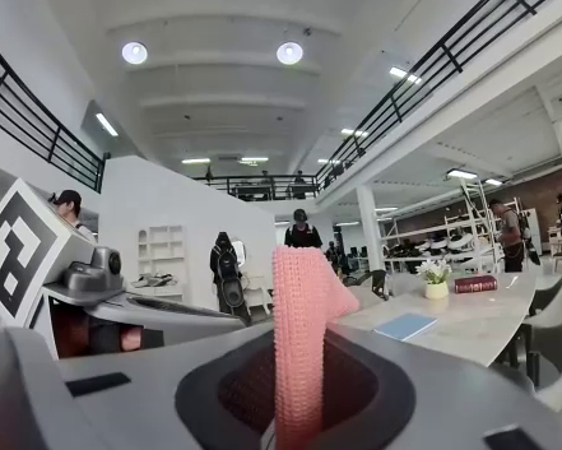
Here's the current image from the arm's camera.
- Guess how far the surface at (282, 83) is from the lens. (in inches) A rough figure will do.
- 163 in
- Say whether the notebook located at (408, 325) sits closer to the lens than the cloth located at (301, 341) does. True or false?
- false
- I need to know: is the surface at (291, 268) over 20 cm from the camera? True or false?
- false
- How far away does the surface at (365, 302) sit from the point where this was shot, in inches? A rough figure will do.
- 46 in
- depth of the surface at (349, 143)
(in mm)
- 4412 mm
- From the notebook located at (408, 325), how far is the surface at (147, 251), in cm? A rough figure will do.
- 429 cm
